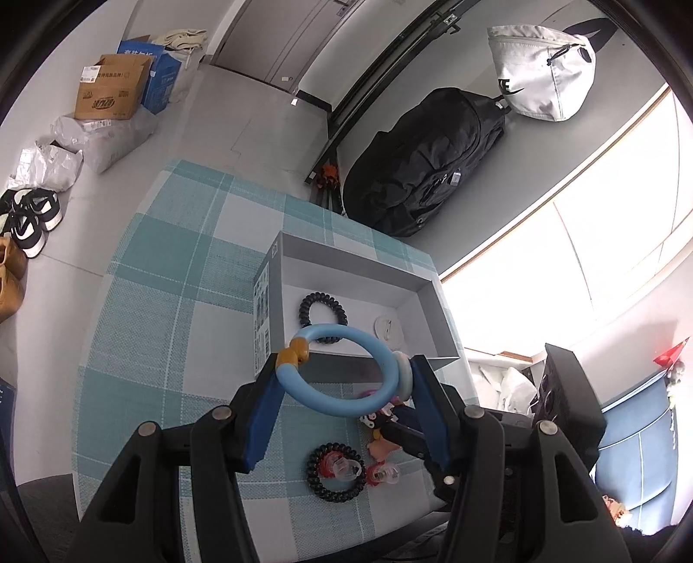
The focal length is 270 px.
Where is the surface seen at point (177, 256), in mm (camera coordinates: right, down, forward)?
(-144, -34, 194)

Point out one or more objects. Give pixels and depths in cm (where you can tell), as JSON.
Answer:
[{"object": "black coil hair tie", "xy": [322, 310]}, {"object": "light blue ring bracelet", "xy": [341, 402]}, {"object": "black backpack", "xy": [425, 160], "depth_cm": 48.4}, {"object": "grey box", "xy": [269, 315], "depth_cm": 17.9}]

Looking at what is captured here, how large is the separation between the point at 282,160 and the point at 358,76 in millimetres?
1433

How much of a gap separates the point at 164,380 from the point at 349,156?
4.192 feet

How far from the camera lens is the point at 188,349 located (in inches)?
6.52

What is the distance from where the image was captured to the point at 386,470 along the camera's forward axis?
18.8cm

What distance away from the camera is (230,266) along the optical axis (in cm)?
22.5

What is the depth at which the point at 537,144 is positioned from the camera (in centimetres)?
37.9

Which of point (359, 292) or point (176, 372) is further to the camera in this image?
point (359, 292)

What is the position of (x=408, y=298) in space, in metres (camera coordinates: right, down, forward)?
(0.075, 0.003, 0.315)

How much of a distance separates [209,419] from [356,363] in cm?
12.9

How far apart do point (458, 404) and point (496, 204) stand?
1.730 ft

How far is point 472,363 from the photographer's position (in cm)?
121.6

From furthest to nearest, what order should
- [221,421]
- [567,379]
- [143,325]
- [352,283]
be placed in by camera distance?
[352,283] > [143,325] > [567,379] > [221,421]

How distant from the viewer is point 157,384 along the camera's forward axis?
0.454ft

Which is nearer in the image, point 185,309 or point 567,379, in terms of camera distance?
point 567,379

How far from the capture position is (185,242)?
205mm

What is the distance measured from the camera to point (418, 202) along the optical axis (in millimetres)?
552
